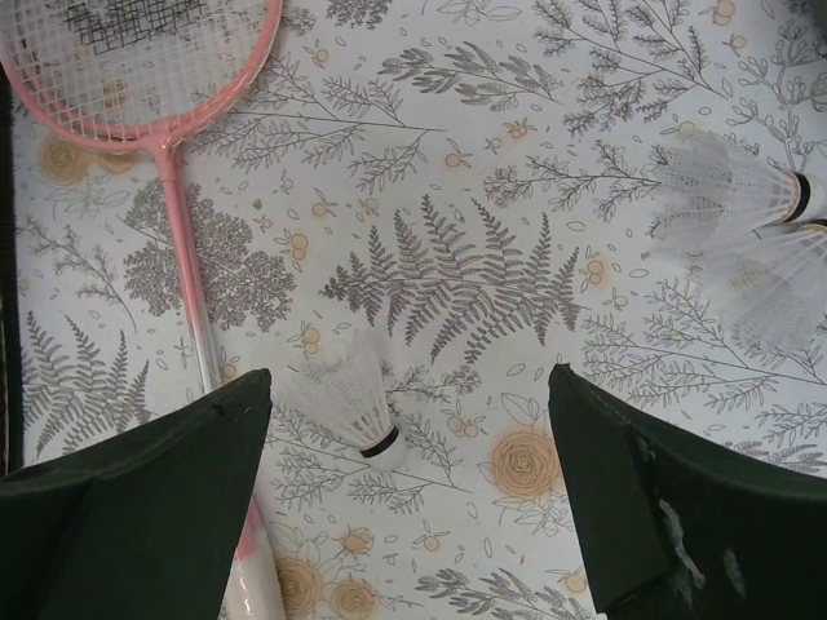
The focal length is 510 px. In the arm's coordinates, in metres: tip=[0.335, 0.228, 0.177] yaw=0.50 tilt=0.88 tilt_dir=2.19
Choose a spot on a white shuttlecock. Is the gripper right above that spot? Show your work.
White shuttlecock: at (763, 284)
Where the gripper would land: (452, 348)
Gap right in the image ≈ 0.175 m
Gap up in the image ≈ 0.037 m
Image right, in the arm's axes = (cos(yaw), sin(yaw)) = (cos(0.50), sin(0.50)) = (0.878, 0.479)
Image up, in the arm's axes = (-sin(yaw), cos(yaw)) = (-0.479, 0.878)
Move = gap right × image right + gap up × image up = 0.175 × (0.878, 0.479) + 0.037 × (-0.479, 0.878) = (0.136, 0.116) m
Goal = tip + move = (0.335, 0.228) + (0.136, 0.116) = (0.471, 0.344) m
Length of the move = √(0.136² + 0.116²) = 0.179 m
Lined up (within 0.02 m)? 0.179 ≥ 0.02, so no
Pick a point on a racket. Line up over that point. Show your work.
Racket: at (124, 76)
Where the gripper would land: (452, 348)
Gap right in the image ≈ -0.217 m
Gap up in the image ≈ 0.178 m
Image right, in the arm's axes = (cos(yaw), sin(yaw)) = (cos(0.50), sin(0.50)) = (0.878, 0.479)
Image up, in the arm's axes = (-sin(yaw), cos(yaw)) = (-0.479, 0.878)
Move = gap right × image right + gap up × image up = -0.217 × (0.878, 0.479) + 0.178 × (-0.479, 0.878) = (-0.276, 0.052) m
Goal = tip + move = (0.335, 0.228) + (-0.276, 0.052) = (0.059, 0.280) m
Length of the move = √((-0.276)² + 0.052²) = 0.281 m
Already lined up (within 0.02 m)? 0.281 ≥ 0.02, so no
